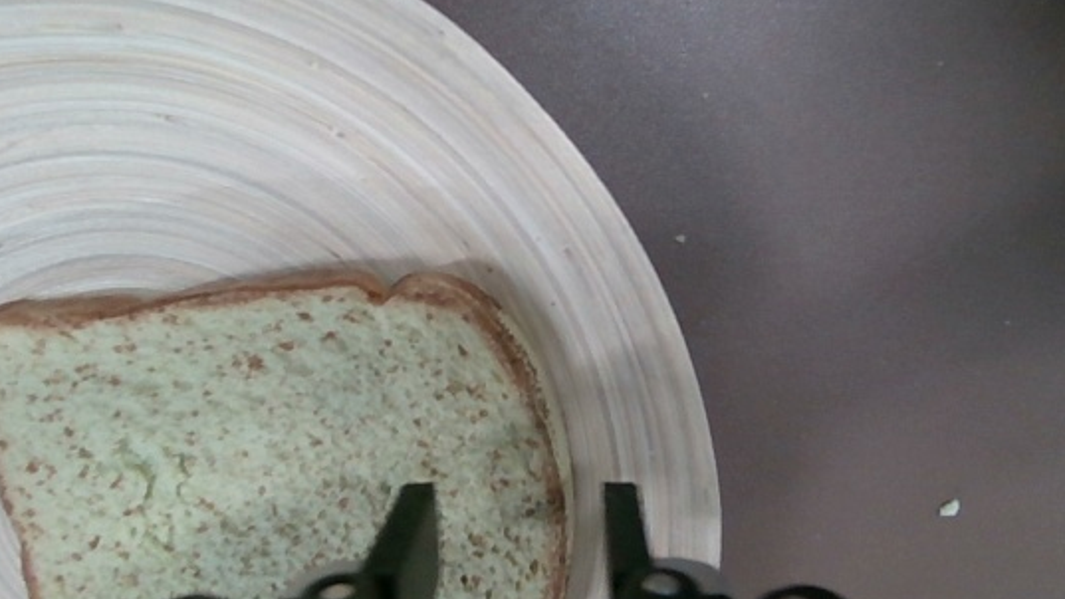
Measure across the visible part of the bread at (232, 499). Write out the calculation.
Physical size ≈ 13.9 cm
Edges: (13, 521), (566, 467)
Size in the image = sqrt((566 - 13)^2 + (521 - 467)^2) = 556 px
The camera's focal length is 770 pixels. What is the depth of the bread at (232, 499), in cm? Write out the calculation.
Distance from the camera = focal length * physical size / size in the image = 770 * 13.9 / 556 = 19.2 cm
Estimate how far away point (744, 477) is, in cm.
21.3
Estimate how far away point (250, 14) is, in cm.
16.4
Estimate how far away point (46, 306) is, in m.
0.19
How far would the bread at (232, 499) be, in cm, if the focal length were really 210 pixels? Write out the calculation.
Distance from the camera = focal length * physical size / size in the image = 210 * 13.9 / 556 = 5.2 cm
